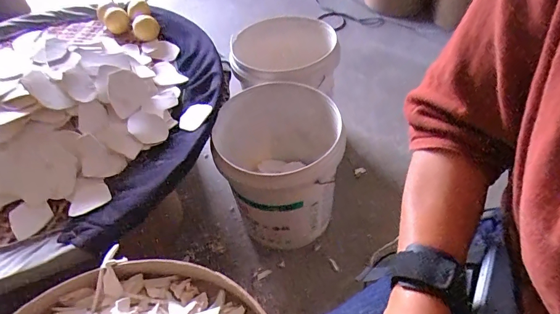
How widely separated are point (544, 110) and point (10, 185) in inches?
32.82

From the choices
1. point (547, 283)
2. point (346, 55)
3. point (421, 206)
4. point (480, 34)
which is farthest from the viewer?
point (346, 55)

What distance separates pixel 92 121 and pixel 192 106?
0.203m

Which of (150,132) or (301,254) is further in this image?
(301,254)

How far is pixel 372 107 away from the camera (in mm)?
1293

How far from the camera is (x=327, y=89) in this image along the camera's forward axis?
984 millimetres

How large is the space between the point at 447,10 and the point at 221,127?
110.3cm

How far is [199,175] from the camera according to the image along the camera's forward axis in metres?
1.164

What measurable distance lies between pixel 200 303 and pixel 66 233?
418 millimetres

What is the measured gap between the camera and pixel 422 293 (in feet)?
0.929

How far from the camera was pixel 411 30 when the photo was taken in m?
1.452

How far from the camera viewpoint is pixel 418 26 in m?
1.461

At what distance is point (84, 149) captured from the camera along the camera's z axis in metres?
0.749

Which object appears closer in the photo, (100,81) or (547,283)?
(547,283)

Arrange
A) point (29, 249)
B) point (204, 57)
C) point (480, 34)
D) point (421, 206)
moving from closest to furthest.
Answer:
point (480, 34) → point (421, 206) → point (29, 249) → point (204, 57)

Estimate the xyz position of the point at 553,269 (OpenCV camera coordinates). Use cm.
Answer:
(15.8, 6.5, 22.0)

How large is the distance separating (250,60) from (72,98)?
481mm

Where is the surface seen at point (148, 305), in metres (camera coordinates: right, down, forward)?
(-0.135, 0.152, 0.389)

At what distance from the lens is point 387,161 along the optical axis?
114.5cm

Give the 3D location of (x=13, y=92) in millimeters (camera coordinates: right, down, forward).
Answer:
(-530, -128, 758)

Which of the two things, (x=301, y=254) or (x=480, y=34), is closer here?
(x=480, y=34)

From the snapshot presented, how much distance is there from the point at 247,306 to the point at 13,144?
2.015 feet

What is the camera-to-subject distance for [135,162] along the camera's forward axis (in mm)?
768
